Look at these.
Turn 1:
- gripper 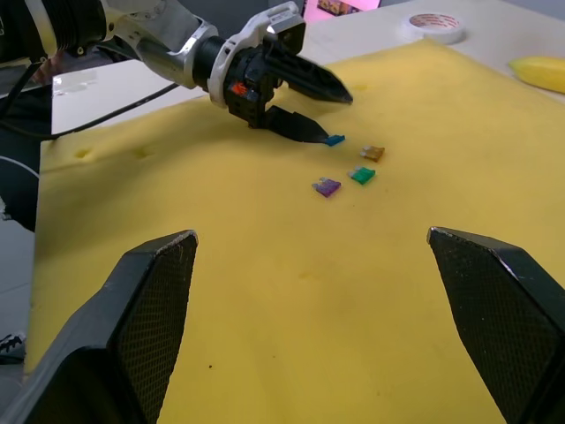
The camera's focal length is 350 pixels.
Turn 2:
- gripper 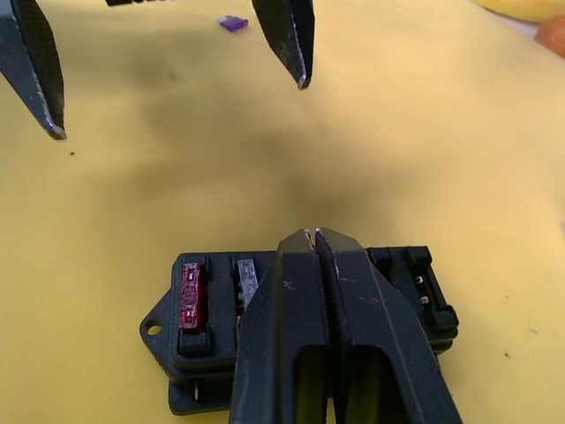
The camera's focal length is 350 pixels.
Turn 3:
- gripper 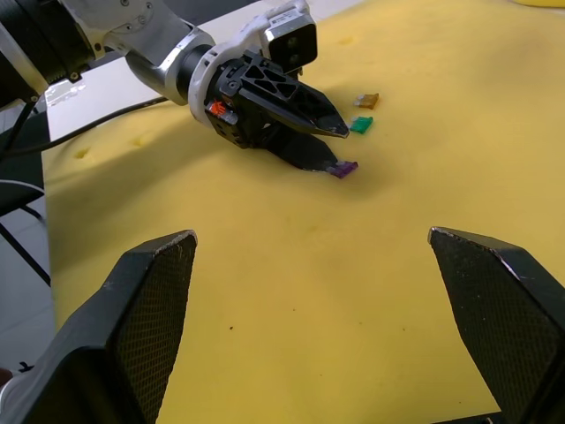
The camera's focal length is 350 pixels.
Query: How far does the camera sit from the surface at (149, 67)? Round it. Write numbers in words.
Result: Twenty-eight centimetres.
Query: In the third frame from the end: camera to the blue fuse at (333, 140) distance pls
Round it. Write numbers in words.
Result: Thirty-four centimetres.
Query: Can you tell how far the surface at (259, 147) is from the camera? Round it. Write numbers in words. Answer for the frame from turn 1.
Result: Thirty-three centimetres.
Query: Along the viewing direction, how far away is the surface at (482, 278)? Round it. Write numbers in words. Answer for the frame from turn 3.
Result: Eight centimetres.
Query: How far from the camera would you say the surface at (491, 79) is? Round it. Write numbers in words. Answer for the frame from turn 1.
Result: Forty-one centimetres.
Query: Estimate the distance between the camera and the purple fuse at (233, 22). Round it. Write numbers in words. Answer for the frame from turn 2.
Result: Twenty-five centimetres.
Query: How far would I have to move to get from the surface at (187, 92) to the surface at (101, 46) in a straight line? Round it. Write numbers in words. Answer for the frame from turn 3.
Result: Seven centimetres.
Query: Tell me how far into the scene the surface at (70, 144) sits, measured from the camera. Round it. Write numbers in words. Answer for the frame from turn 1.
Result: Thirty-five centimetres.
